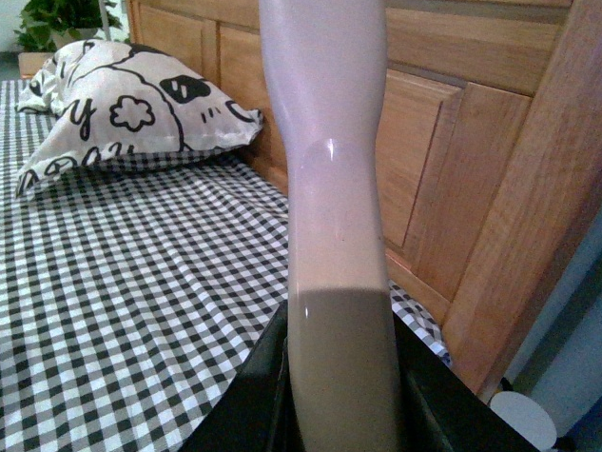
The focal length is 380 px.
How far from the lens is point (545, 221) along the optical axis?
13.20 inches

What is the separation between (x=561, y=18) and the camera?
29.7cm

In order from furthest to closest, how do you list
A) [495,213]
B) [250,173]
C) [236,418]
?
[250,173], [495,213], [236,418]

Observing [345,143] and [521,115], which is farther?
[521,115]

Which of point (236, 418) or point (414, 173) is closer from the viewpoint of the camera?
point (236, 418)

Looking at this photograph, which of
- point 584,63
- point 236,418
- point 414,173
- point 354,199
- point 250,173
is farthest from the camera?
point 250,173

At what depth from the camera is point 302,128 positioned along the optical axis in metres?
0.097

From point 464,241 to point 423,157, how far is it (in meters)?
0.106

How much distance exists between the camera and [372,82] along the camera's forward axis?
102mm

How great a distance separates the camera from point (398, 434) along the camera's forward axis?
7.1 cm

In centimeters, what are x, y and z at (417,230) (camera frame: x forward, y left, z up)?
(47.1, -14.4, -0.6)

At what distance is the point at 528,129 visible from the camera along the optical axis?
1.085ft

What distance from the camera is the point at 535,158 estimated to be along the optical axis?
0.330 meters

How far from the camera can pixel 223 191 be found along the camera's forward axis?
0.661 m

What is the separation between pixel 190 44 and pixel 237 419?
0.985 meters

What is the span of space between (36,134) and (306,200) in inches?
39.97

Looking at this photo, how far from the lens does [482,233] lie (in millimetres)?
389

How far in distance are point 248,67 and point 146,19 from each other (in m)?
0.594

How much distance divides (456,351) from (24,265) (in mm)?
542

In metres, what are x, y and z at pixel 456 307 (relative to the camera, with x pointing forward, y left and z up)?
(0.435, -0.180, -0.095)

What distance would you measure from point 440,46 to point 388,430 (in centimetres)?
41.2

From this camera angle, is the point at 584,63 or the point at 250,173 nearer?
the point at 584,63

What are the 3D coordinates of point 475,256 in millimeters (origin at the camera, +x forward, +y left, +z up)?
(400, -185, -32)
